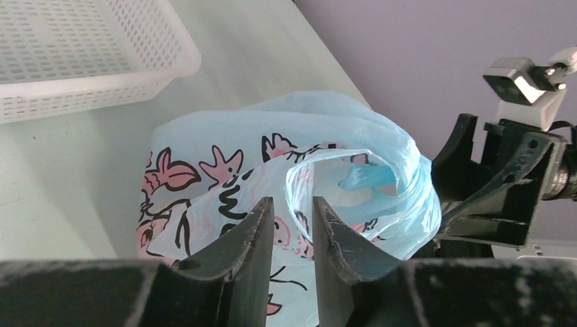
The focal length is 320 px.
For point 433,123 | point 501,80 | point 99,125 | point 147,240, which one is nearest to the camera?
point 501,80

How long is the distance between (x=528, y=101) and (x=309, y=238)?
0.230 meters

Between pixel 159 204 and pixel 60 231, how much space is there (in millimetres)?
117

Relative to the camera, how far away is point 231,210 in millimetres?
246

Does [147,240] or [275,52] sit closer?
[147,240]

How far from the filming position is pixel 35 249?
32.0cm

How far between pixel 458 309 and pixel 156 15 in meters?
0.514

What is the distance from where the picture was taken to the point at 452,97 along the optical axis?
2.433 feet

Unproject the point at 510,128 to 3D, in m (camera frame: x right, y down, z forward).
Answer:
(0.204, -0.032, 0.284)

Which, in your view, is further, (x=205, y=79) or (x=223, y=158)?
(x=205, y=79)

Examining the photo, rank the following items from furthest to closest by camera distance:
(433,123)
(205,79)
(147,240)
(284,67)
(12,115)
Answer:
(433,123) → (284,67) → (205,79) → (12,115) → (147,240)

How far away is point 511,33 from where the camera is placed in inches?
24.88

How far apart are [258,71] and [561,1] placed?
1.904 ft

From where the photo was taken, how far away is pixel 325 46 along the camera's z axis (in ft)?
2.760

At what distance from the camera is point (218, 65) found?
58.7 cm

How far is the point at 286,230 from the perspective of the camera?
215mm

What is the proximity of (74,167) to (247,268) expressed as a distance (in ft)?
1.267

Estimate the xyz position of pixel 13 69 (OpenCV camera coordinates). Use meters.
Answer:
(-0.335, -0.115, 0.391)

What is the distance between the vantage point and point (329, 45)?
3.002 feet

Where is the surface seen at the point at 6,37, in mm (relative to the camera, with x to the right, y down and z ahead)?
(-355, -159, 405)

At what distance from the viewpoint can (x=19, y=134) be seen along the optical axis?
36.3 cm

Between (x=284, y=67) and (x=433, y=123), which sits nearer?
(x=284, y=67)
